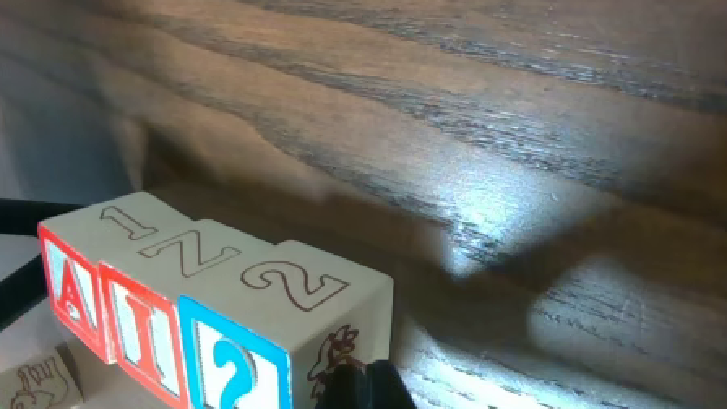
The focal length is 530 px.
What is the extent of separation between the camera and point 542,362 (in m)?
0.090

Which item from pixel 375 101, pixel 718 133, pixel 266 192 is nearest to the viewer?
pixel 718 133

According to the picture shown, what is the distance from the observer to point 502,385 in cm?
9.7

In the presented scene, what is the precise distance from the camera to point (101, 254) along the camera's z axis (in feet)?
0.386

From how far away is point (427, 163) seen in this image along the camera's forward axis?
93 mm

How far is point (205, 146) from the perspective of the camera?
0.425 ft

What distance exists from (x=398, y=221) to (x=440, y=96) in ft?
0.083

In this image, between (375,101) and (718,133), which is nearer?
(718,133)

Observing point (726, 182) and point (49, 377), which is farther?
point (49, 377)

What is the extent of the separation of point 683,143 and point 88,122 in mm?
159

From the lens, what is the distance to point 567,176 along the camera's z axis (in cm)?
7.9

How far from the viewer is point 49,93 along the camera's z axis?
0.172m

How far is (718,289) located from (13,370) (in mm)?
267

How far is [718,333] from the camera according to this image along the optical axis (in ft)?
0.237

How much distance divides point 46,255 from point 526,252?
0.387ft

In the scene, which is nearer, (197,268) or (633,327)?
(633,327)

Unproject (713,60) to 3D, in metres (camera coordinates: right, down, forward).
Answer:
(0.042, -0.017, 0.064)

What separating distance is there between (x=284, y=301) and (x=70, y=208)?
3.59 inches

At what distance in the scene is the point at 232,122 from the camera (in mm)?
120

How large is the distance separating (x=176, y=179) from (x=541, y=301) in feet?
0.325

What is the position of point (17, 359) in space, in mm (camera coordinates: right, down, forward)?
(-197, 88, 293)

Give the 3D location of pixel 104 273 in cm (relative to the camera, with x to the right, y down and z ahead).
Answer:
(-5.7, 1.5, 11.4)

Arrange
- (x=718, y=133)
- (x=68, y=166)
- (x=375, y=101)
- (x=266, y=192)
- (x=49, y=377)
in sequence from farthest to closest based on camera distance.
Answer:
(x=49, y=377), (x=68, y=166), (x=266, y=192), (x=375, y=101), (x=718, y=133)
